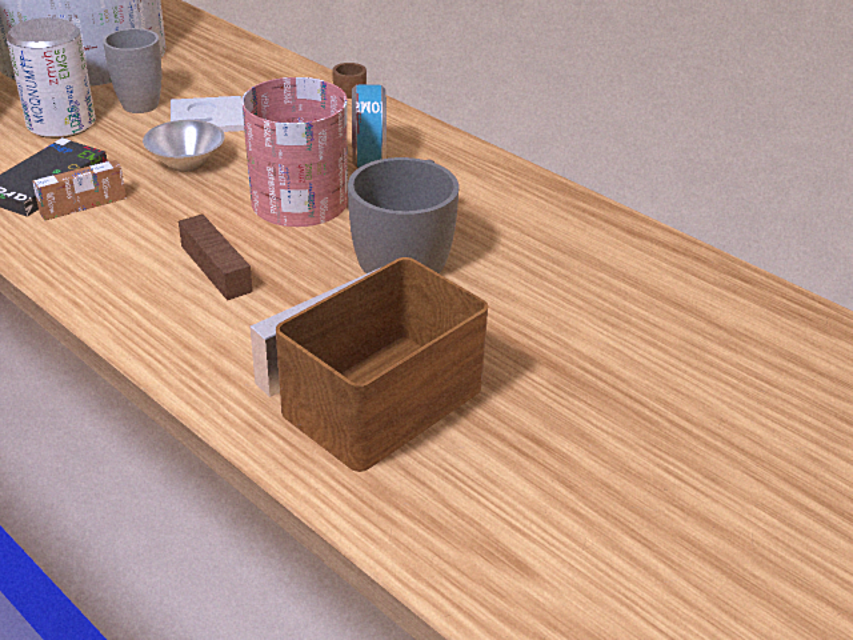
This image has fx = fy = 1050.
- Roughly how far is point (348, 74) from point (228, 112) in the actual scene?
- 0.161 m
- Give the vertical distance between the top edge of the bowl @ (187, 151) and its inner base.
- 0.028 m
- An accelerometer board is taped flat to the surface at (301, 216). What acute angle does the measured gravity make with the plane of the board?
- 1°
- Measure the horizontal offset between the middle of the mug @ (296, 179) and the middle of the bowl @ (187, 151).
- 0.143 m
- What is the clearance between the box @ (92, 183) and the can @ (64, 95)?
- 0.136 m
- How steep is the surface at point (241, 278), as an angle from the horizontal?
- 90°
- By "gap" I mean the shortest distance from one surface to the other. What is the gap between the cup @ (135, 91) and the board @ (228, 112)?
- 0.013 m
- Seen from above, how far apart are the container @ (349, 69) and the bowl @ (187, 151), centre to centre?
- 0.244 m
